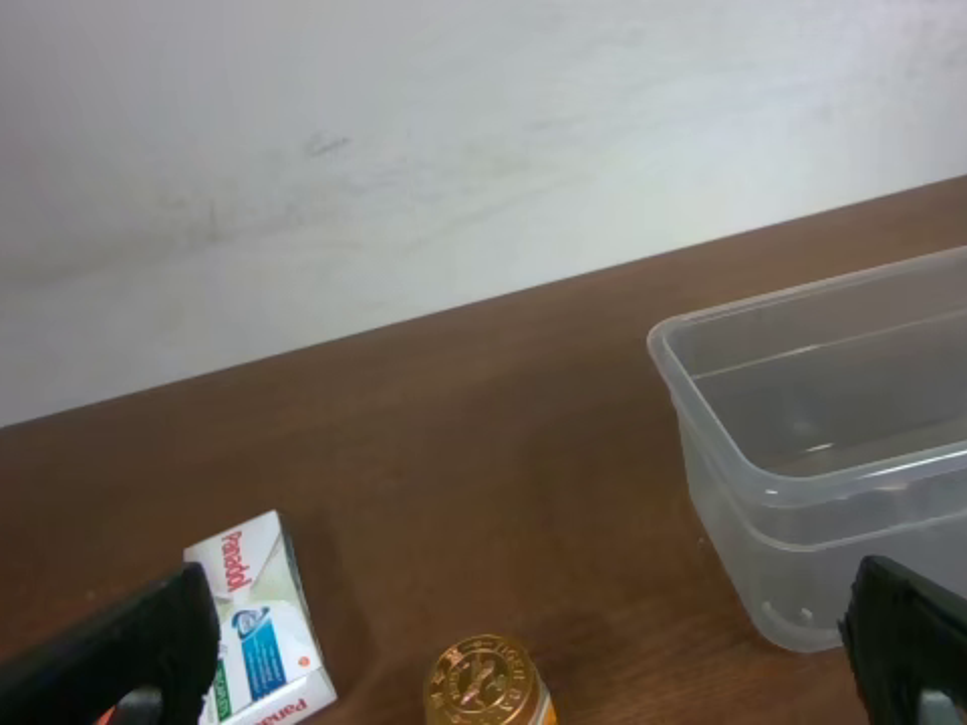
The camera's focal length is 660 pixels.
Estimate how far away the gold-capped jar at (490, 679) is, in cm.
23.0
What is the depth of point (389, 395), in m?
0.51
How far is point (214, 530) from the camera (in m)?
0.41
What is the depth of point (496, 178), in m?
0.59
